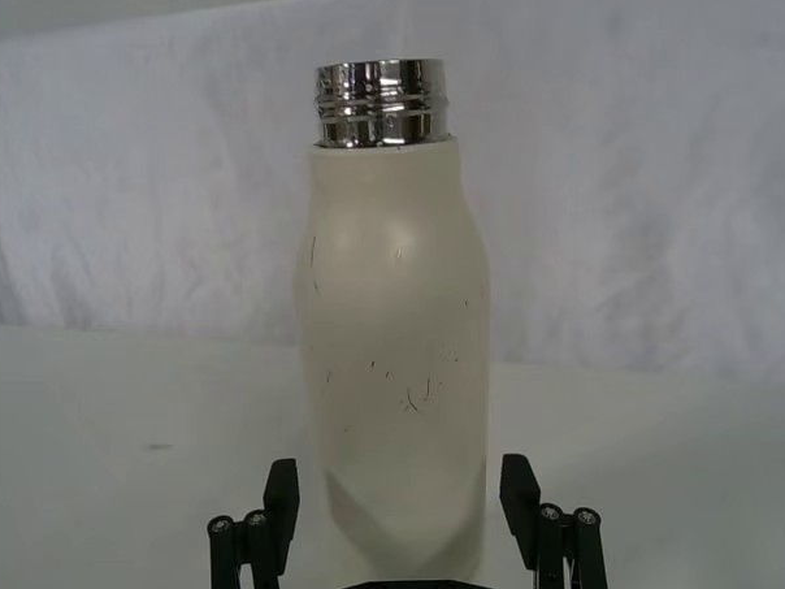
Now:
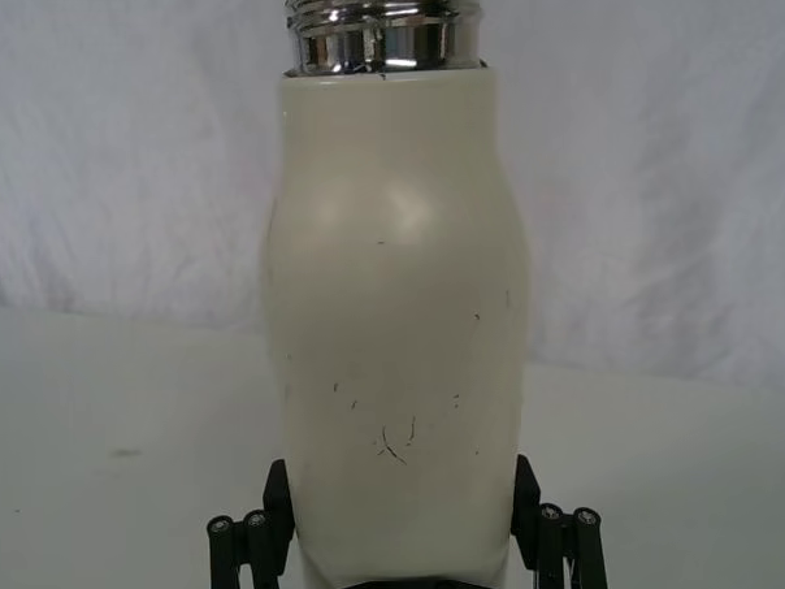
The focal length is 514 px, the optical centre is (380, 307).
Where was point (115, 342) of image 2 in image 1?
[135, 356]
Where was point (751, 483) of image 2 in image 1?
[695, 455]
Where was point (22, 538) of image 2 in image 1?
[77, 521]
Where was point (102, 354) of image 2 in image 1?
[125, 366]
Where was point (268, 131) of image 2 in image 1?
[273, 163]
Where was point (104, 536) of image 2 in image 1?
[148, 516]
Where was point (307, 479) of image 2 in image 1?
[337, 430]
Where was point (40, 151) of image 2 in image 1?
[63, 183]
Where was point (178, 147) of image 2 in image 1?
[191, 178]
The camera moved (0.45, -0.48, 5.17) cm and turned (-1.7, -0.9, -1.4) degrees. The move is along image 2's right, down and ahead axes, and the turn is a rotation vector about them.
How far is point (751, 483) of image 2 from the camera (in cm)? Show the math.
In image 1: (695, 455)
Lens distortion: small
Corrected for the turn = (695, 455) rotated by (1.7, 0.9, 1.4) degrees = (700, 448)
Disparity in x = 700 − 751 = -51 px
Pixels from centre = 700 − 380 = 320 px
Depth = (focal length × move right − pixels from centre × move ahead) / disparity = (514 × 0.45 − 320 × 5.17) / (-51) = (231.3 − 1654.4) / (-51) = -1423.1 / (-51) = 27.9 cm
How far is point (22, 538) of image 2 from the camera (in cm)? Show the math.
In image 1: (77, 521)
Lens distortion: small
Corrected for the turn = (77, 521) rotated by (1.7, 0.9, 1.4) degrees = (86, 494)
Disparity in x = 86 − 22 = 64 px
Pixels from centre = 86 − 380 = -294 px
Depth = (focal length × move right − pixels from centre × move ahead) / disparity = (514 × 0.45 − (-294) × 5.17) / 64 = (231.3 − (-1519.98)) / 64 = 1751.28 / 64 = 27.4 cm
